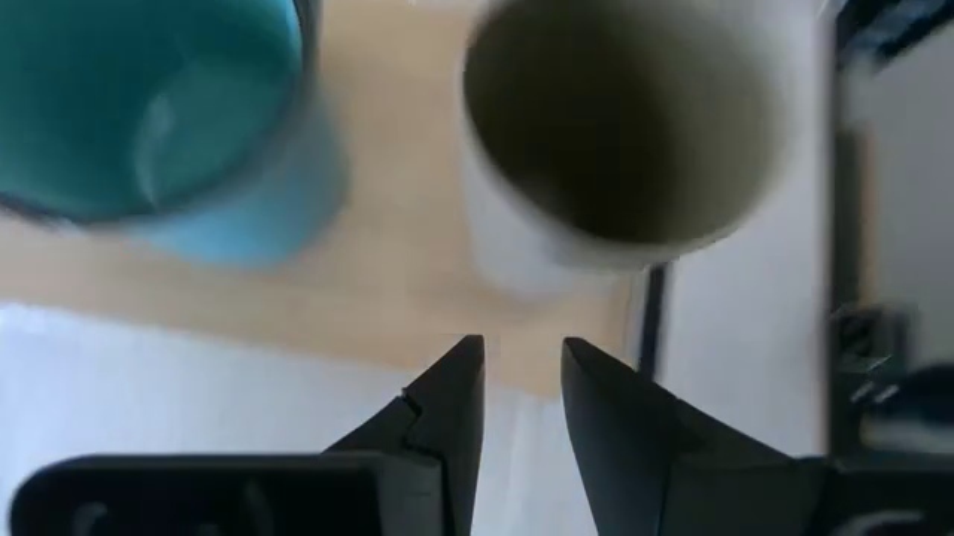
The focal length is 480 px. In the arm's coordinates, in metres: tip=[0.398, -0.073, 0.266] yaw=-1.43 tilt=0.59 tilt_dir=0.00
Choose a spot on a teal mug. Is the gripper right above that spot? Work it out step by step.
Teal mug: at (167, 136)
Where the gripper would land: (461, 378)
Gap right in the image ≈ -0.155 m
Gap up in the image ≈ 0.113 m
Image right, in the arm's axes = (cos(yaw), sin(yaw)) = (cos(-1.43), sin(-1.43)) = (0.140, -0.990)
Image up, in the arm's axes = (-sin(yaw), cos(yaw)) = (0.990, 0.140)
Move = gap right × image right + gap up × image up = -0.155 × (0.140, -0.990) + 0.113 × (0.990, 0.140) = (0.090, 0.169) m
New position = tip + move = (0.398, -0.073) + (0.090, 0.169) = (0.488, 0.096) m
Length of the move = √(0.090² + 0.169²) = 0.191 m
Lined up (within 0.02 m)? 0.191 ≥ 0.02, so no
